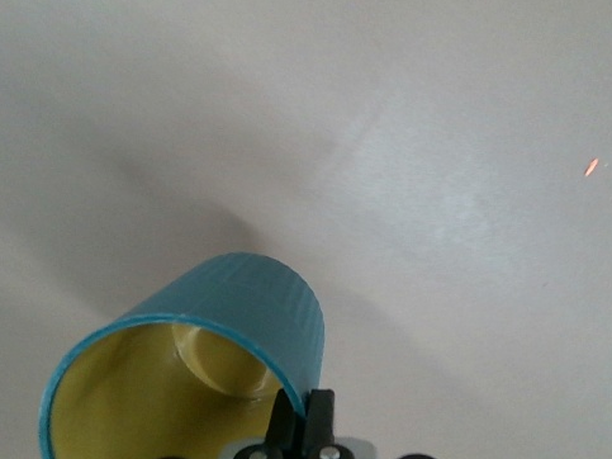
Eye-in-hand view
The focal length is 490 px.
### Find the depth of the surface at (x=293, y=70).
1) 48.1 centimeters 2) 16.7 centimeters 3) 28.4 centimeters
3

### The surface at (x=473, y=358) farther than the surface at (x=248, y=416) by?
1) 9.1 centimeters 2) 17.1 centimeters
1

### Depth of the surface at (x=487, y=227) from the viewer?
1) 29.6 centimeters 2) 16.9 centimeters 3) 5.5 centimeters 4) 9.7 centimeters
1

